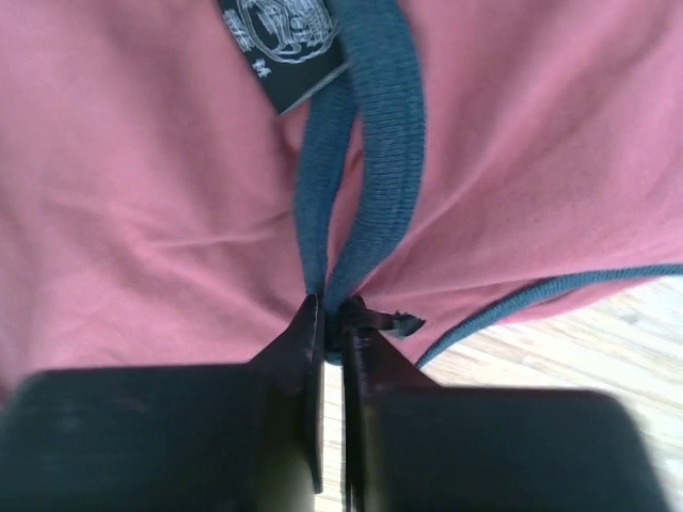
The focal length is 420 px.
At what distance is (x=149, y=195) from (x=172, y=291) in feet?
0.130

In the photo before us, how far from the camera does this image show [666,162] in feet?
0.449

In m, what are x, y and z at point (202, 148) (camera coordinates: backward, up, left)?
(-0.132, 0.034, 0.045)

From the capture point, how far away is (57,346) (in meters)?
0.166

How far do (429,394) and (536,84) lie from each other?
0.119 meters

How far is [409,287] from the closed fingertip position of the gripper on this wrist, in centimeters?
2.9

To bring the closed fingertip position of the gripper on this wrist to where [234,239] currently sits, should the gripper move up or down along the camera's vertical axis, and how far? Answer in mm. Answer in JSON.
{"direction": "up", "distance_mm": 24}

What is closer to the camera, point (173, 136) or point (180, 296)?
point (173, 136)

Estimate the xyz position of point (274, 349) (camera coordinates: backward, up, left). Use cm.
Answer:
(-9.4, -2.1, 1.5)

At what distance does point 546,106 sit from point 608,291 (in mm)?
88

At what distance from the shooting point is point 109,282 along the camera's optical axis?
0.501ft

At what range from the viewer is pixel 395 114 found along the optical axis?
12.0cm

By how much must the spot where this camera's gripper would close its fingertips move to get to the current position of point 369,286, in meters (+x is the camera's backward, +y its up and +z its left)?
(-0.008, 0.006, -0.013)

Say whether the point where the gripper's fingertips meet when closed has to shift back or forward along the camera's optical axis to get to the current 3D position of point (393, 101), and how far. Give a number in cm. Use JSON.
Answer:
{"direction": "back", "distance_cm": 3.1}

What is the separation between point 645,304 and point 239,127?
0.182 metres

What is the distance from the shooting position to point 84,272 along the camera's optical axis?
0.150 m

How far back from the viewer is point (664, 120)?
0.130m

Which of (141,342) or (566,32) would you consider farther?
(141,342)

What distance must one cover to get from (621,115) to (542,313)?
8.2 cm

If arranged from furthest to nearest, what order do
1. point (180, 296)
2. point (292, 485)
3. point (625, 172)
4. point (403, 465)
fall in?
point (180, 296) → point (625, 172) → point (292, 485) → point (403, 465)

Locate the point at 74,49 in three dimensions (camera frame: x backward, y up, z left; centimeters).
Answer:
(-11.5, 5.7, 7.5)

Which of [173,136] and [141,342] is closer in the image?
[173,136]

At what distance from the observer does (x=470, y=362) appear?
19.2 cm

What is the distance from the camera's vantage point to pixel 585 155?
0.440 ft

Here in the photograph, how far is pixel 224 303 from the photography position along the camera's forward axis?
0.530 ft

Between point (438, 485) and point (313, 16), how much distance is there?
118 millimetres

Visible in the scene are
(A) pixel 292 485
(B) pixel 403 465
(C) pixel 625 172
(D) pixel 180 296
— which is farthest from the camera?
(D) pixel 180 296
